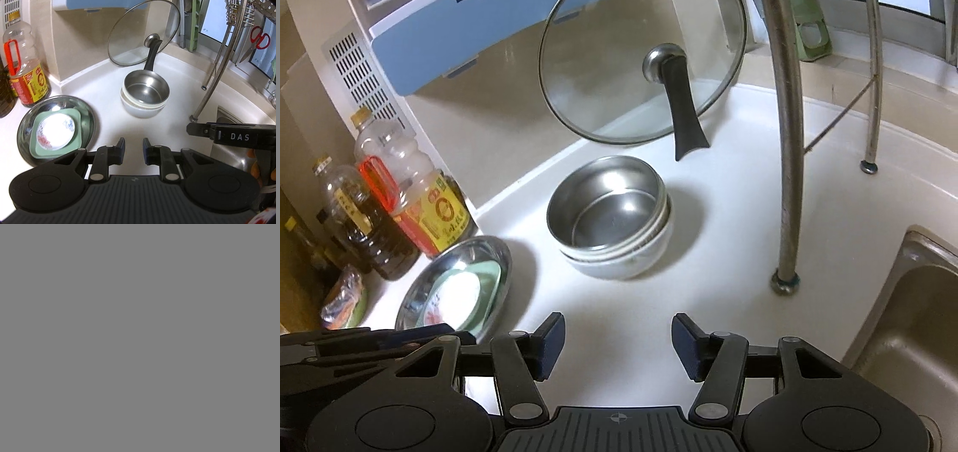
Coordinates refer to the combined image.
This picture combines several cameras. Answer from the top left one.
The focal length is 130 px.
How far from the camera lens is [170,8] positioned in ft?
1.446

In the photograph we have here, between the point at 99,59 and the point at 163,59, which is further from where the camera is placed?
the point at 163,59

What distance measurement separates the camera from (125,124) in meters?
0.336

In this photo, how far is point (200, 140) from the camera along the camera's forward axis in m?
0.329

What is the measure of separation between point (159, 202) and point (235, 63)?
0.729m

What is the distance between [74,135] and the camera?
27.6cm

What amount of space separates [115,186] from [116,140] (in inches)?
9.84

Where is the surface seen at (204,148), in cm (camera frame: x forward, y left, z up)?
(31.1, -19.6, -11.3)

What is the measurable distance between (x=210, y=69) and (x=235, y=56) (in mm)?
185

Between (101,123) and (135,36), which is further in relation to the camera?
(135,36)

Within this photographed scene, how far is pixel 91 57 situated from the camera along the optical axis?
38.8 centimetres

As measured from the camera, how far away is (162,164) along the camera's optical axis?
7.3 cm

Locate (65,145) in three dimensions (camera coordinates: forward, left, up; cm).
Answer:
(25.0, 15.7, -8.4)

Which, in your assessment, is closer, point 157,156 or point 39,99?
point 157,156

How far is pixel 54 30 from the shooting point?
8.86 inches

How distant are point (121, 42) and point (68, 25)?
252mm

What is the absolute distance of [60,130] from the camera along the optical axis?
0.919 ft
